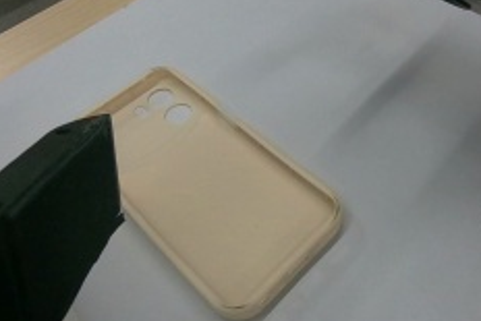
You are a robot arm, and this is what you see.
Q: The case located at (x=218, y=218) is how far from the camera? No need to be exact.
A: 24 cm
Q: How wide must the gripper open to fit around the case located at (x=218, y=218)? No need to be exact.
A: 8 cm
